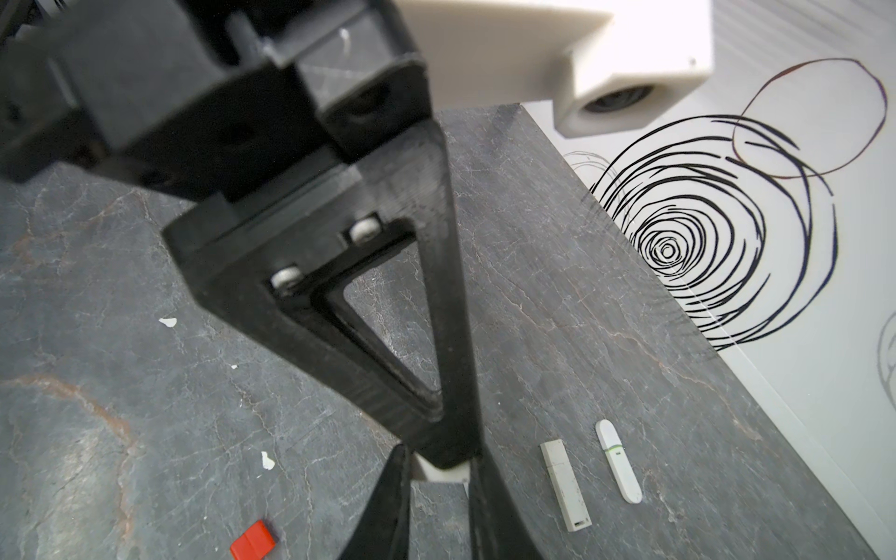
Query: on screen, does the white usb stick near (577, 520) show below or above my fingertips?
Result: below
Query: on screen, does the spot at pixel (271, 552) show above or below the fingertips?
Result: below
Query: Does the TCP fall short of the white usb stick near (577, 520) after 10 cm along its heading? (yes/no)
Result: no
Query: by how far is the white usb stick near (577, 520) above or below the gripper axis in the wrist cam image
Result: 16.4 cm down
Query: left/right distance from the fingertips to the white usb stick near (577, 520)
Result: 10.1 cm right
